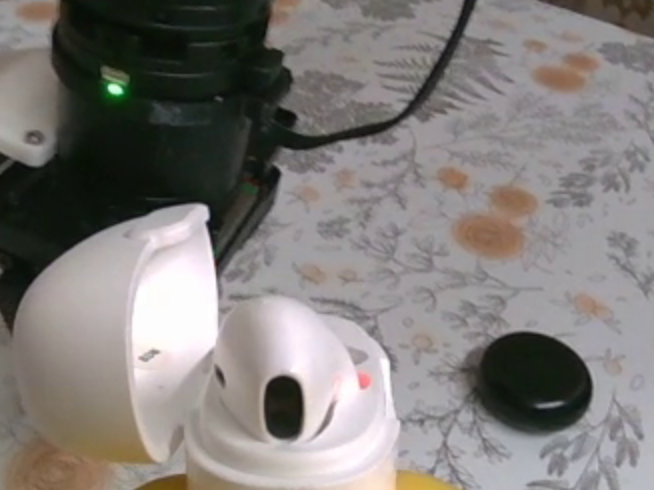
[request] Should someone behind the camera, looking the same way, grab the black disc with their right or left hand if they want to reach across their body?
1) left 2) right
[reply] 1
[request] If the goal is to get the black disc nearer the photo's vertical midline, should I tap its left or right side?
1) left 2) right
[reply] 2
